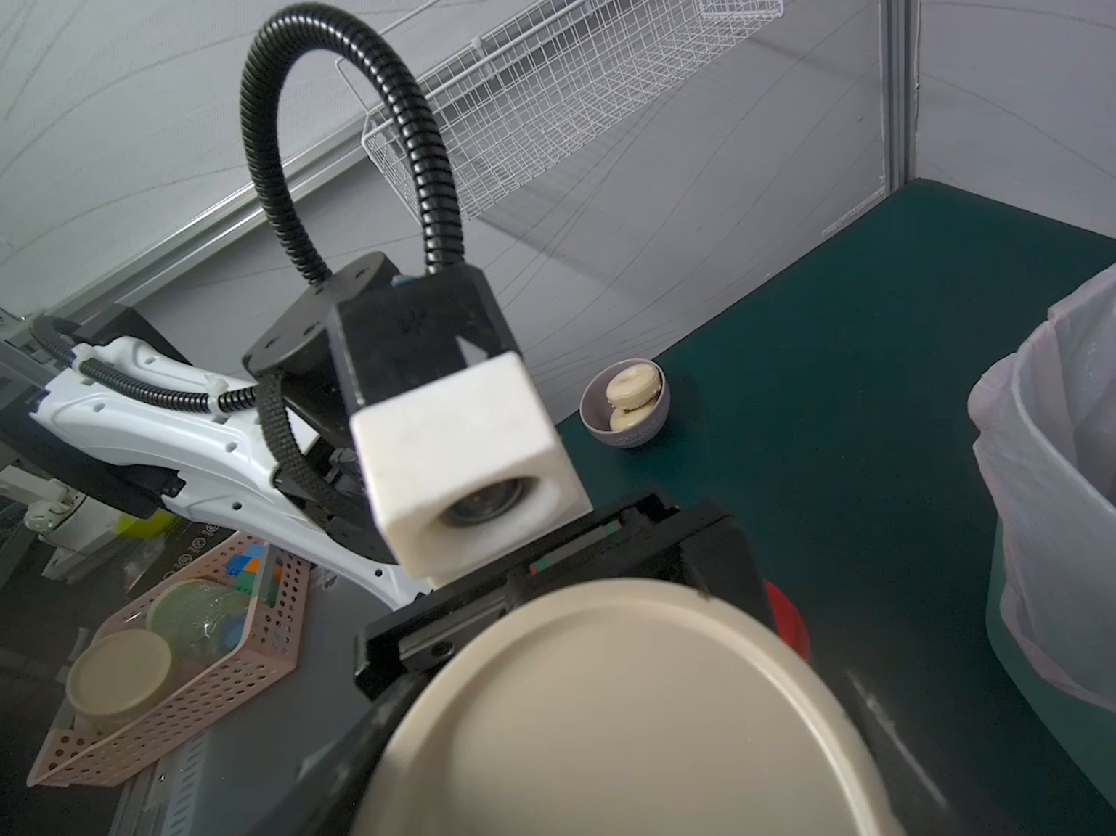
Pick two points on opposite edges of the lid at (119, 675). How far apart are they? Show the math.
Physical size ≈ 8.5 cm
Edge pixels: (101, 638), (135, 707)
Apparent size = sqrt((135 - 101)^2 + (707 - 638)^2) = 77 px
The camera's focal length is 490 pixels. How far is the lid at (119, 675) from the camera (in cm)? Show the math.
Distance = focal length * physical size / apparent size = 490 * 8.5 / 77 = 54.1 cm
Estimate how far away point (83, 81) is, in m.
0.43
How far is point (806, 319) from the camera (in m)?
0.66
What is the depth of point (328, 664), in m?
0.60
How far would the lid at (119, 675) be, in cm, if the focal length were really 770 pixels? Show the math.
Distance = focal length * physical size / apparent size = 770 * 8.5 / 77 = 85.0 cm
